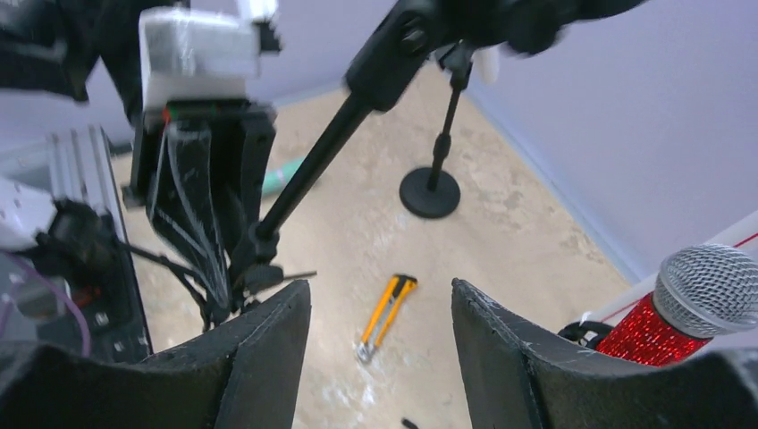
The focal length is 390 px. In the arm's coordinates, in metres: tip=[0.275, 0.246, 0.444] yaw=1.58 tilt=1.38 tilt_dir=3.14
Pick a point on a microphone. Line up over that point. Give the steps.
Microphone: at (698, 306)
Spot straight below the gripper: (357, 415)
Offset right in the image ≈ 0.176 m
Offset up in the image ≈ 0.015 m
Image right, in the arm's axes = (cos(yaw), sin(yaw)) = (cos(1.58), sin(1.58)) = (-0.009, 1.000)
Image up, in the arm's axes = (-sin(yaw), cos(yaw)) = (-1.000, -0.009)
Move = offset right * image right + offset up * image up = 0.176 * (-0.009, 1.000) + 0.015 * (-1.000, -0.009) = (-0.017, 0.176) m
Goal = tip + move = (0.275, 0.246) + (-0.017, 0.176) = (0.258, 0.422) m
Length of the move = sqrt((-0.017)^2 + 0.176^2) = 0.177 m
Already lined up (within 0.02 m)? 0.177 >= 0.02, so no
